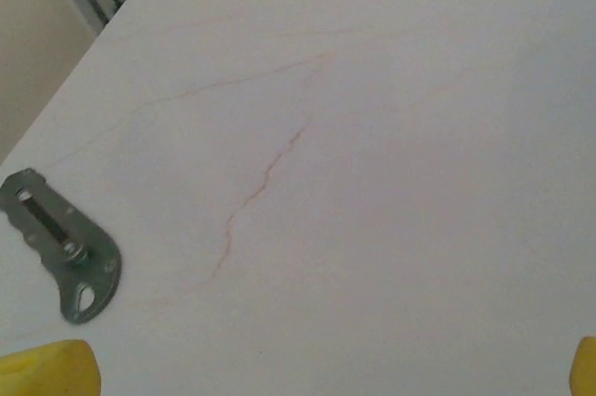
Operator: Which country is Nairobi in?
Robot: Kenya.
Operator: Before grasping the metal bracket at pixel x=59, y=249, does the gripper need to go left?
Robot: yes
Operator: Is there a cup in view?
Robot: No, there's no cup.
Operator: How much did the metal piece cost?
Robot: Can't tell from the photo.
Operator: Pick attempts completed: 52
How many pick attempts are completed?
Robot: 52 pick attempts.
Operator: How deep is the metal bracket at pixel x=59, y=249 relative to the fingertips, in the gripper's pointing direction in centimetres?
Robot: 12.8 centimeters
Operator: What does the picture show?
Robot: A grey-green metal piece with a slot and a hole lies on a pale surface with reddish-brown veins, with yellow gripper tips at the bottom edge.
